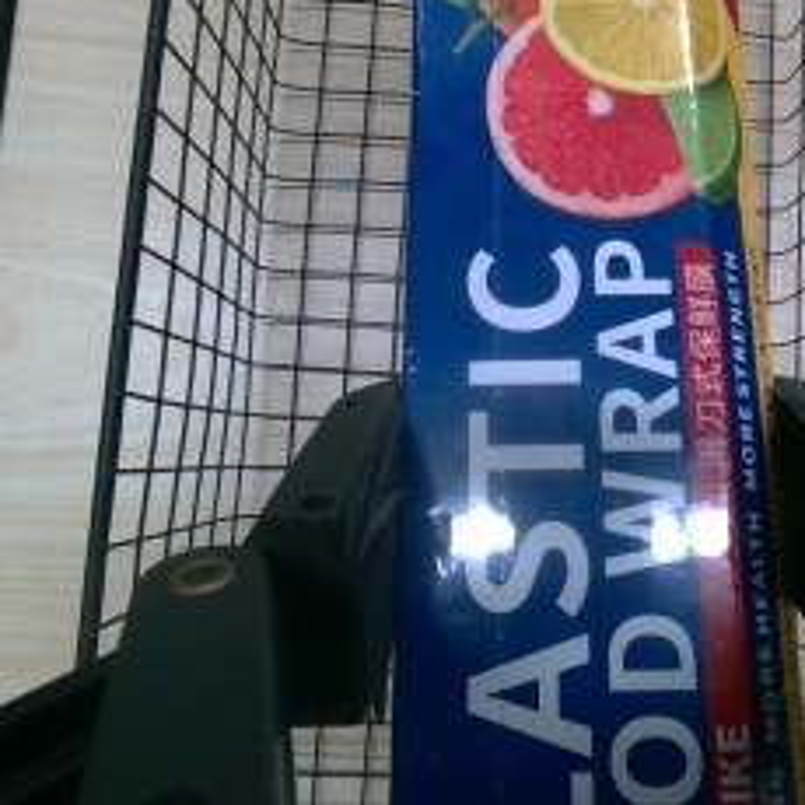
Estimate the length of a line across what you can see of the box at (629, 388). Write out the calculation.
Actual size ≈ 3.7 cm
Opposite edges: (404, 388), (761, 388)
Size in pixels = 761 - 404 = 357 px
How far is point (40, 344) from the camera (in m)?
0.204
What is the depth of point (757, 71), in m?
0.223
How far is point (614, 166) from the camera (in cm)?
8.3
